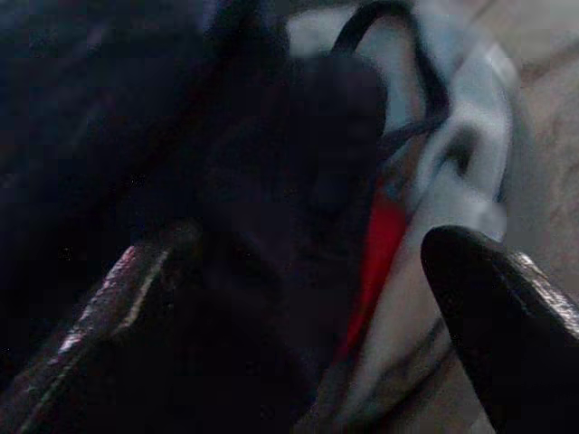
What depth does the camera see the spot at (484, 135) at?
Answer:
It's 126 mm away.
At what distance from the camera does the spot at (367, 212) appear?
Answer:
Estimated at 133 mm.
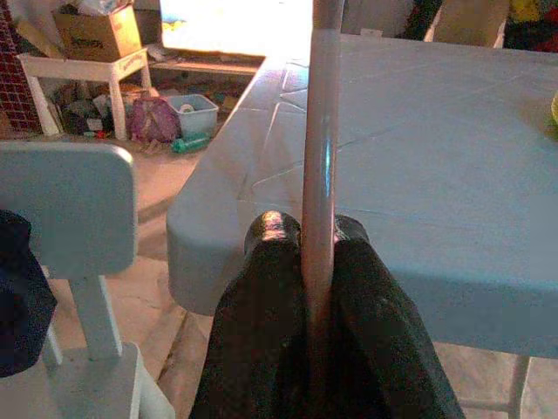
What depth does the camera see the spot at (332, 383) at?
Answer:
It's 65 mm away.
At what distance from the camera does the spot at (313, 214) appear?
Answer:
Estimated at 71 mm.
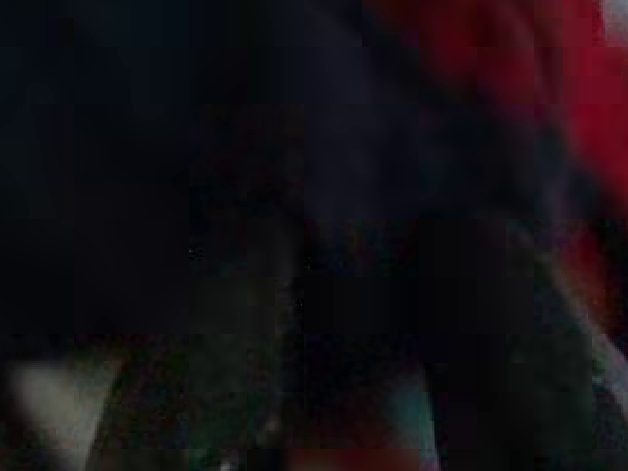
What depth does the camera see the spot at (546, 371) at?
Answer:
It's 63 mm away.
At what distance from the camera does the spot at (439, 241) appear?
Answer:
Estimated at 80 mm.
